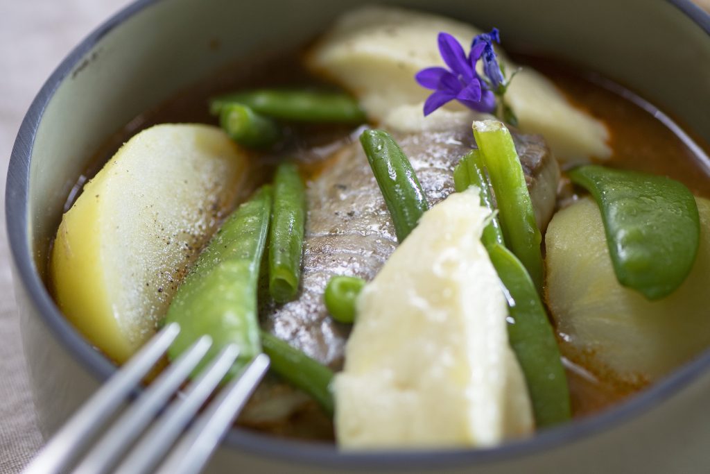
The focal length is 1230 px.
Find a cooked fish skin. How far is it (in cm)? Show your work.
Pixel: (364, 252)
Edges: (239, 420), (469, 130)
Apparent size = √((469 - 239)² + (420 - 130)²) = 370 px
True size ≈ 7.4 cm
Distance from the camera = focal length · true size / apparent size = 1230 · 7.4 / 370 = 24.6 cm
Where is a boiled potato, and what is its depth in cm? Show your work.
Pixel: (411, 49)
Edges: (324, 38), (607, 139)
Apparent size = √((607 - 324)² + (139 - 38)²) = 300 px
True size ≈ 7.2 cm
Distance from the camera = focal length · true size / apparent size = 1230 · 7.2 / 300 = 29.5 cm
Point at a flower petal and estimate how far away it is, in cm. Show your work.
Pixel: (454, 55)
Edges: (439, 32), (469, 80)
Apparent size = √((469 - 439)² + (80 - 32)²) = 57 px
True size ≈ 1.2 cm
Distance from the camera = focal length · true size / apparent size = 1230 · 1.2 / 57 = 25.9 cm
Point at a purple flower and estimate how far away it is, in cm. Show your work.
Pixel: (463, 75)
Edges: (423, 103), (499, 41)
Apparent size = √((499 - 423)² + (103 - 41)²) = 98 px
True size ≈ 2.1 cm
Distance from the camera = focal length · true size / apparent size = 1230 · 2.1 / 98 = 26.4 cm
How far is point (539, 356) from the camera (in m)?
0.221
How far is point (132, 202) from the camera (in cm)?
25.1
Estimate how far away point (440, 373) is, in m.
0.202
